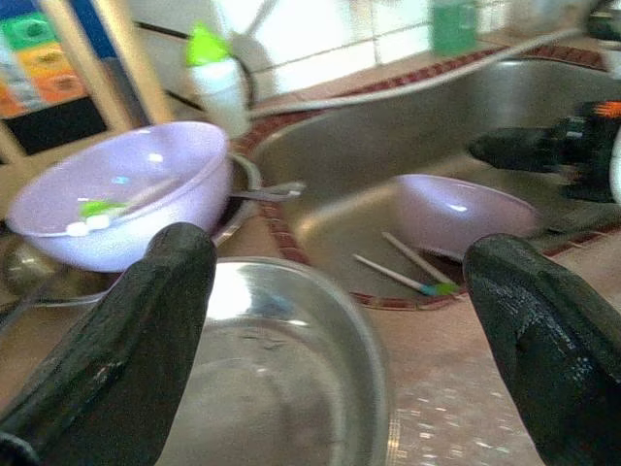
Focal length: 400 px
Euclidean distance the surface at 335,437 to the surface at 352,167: 404 mm
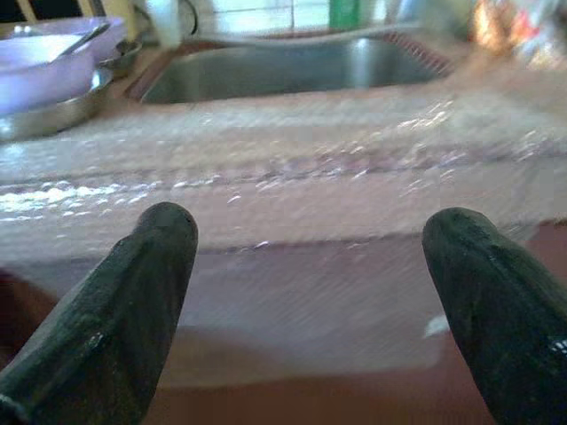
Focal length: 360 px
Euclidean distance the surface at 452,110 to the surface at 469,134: 51 mm
